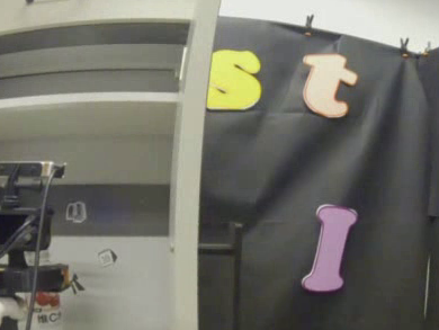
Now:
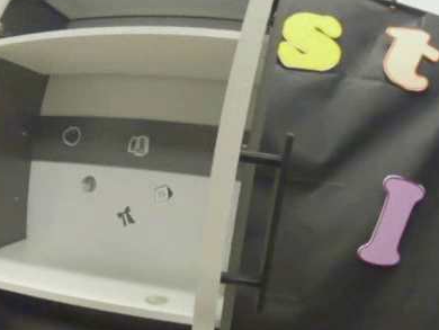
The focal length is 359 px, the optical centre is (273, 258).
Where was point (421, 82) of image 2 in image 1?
[341, 108]
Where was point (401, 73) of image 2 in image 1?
[321, 102]
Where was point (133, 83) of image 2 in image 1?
[62, 146]
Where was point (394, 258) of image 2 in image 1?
[338, 283]
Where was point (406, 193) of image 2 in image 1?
[340, 219]
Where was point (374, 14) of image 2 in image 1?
[290, 43]
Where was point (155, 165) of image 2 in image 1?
[95, 229]
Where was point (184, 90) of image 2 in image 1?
[114, 149]
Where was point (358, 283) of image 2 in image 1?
[306, 312]
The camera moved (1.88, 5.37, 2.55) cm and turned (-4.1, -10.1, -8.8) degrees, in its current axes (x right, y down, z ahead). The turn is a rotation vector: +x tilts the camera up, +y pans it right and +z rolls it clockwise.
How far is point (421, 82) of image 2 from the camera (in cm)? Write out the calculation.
Same point in image 1: (341, 108)
Lens distortion: too large to triangulate
Depth by eye ≈ 91.9 cm
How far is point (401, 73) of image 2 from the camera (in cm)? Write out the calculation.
Same point in image 1: (321, 102)
Lens distortion: too large to triangulate
Depth by eye ≈ 91.4 cm
